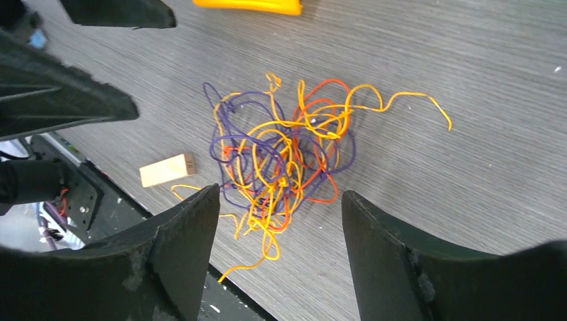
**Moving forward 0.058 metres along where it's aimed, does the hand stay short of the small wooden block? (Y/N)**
Y

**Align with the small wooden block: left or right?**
left

